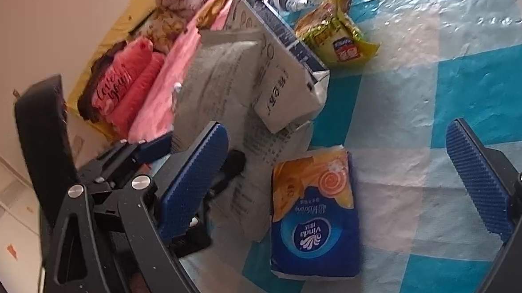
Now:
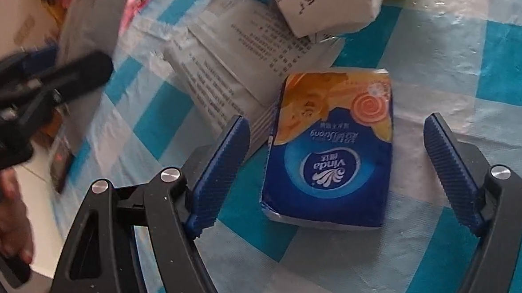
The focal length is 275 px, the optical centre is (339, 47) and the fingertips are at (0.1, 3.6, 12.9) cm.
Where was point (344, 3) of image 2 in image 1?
[294, 99]
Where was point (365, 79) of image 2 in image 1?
[327, 158]
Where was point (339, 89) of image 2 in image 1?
[308, 171]
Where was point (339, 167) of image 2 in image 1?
[317, 233]
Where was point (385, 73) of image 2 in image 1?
[342, 148]
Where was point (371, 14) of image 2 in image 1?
[318, 102]
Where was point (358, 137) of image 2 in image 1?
[327, 208]
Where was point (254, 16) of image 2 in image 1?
[247, 118]
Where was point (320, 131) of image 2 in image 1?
[301, 207]
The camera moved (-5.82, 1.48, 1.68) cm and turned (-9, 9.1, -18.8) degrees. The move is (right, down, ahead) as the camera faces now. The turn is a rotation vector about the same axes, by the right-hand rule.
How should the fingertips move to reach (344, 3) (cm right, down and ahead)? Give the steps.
Same point in image 1: (294, 99)
Lens distortion: small
With the camera's turn undone = (294, 99) rotated by (9, -9.1, 18.8) degrees = (241, 32)
Shift in x = 241 - 344 = -103 px
Pixels from centre = 241 - 339 = -98 px
Depth = (focal length * move right - pixels from centre * move ahead) / shift = (275 * (-5.82) - (-98) * 1.68) / (-103) = (-1600.5 - (-164.64)) / (-103) = -1435.86 / (-103) = 13.9 cm
Right of the camera = (x - centre x) * depth / focal length = (344 - 339) * 13.9 / 275 = 0.3 cm
Down from the camera = (y - centre y) * depth / focal length = (3 - 47) * 13.9 / 275 = -2.2 cm
From the fingertips = (right, down, depth) - fingertips = (0.3, -2.2, 13.9) - (0.1, 3.6, 12.9) = (0.2, -5.8, 1.0) cm
Would closing now pinch that exact spot? no
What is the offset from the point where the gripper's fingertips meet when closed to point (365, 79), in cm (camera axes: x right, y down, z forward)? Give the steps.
Same point in image 1: (327, 158)
Lens distortion: small
With the camera's turn undone = (327, 158) rotated by (9, -9.1, 18.8) degrees = (257, 97)
Shift in x = 257 - 365 = -108 px
Pixels from centre = 257 - 339 = -82 px
Depth = (focal length * move right - pixels from centre * move ahead) / shift = (275 * (-5.82) - (-82) * 1.68) / (-108) = (-1600.5 - (-137.76)) / (-108) = -1462.74 / (-108) = 13.5 cm
Right of the camera = (x - centre x) * depth / focal length = (365 - 339) * 13.5 / 275 = 1.3 cm
Down from the camera = (y - centre y) * depth / focal length = (79 - 47) * 13.5 / 275 = 1.6 cm
From the fingertips = (right, down, depth) - fingertips = (1.3, 1.6, 13.5) - (0.1, 3.6, 12.9) = (1.2, -2.0, 0.6) cm
Would closing now pinch that exact spot? no
